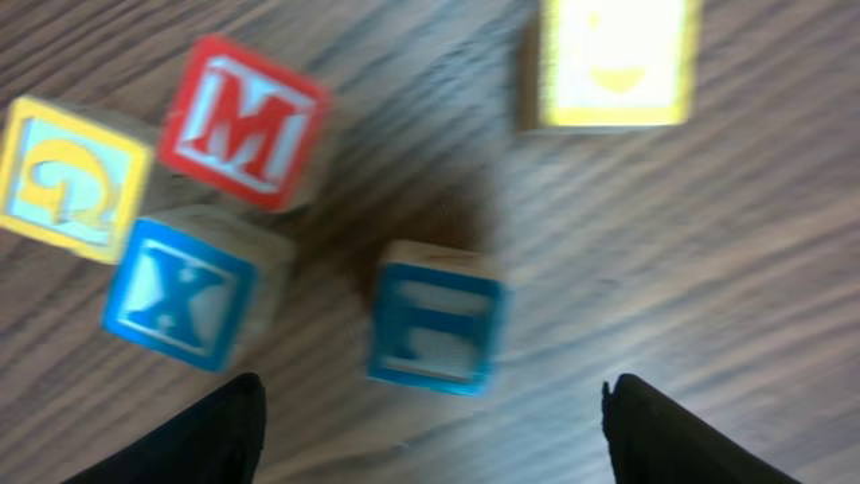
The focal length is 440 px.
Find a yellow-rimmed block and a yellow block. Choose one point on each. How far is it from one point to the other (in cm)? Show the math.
Yellow-rimmed block: at (74, 176), depth ≈ 9.7 cm
Yellow block: at (618, 61), depth ≈ 9.5 cm
Gap across the image ≈ 12.4 cm
Depth gap = 9.7 − 9.5 = 0.2 cm
Distance = √(gap across the image² + depth gap²) = √(12.4² + 0.2²) = 12.4 cm
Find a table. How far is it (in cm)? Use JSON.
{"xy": [753, 270], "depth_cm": 13.5}
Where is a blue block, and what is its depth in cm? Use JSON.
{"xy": [433, 323], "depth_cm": 10.4}
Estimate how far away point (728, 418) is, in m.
0.144
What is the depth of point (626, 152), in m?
0.128
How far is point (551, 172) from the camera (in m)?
0.129
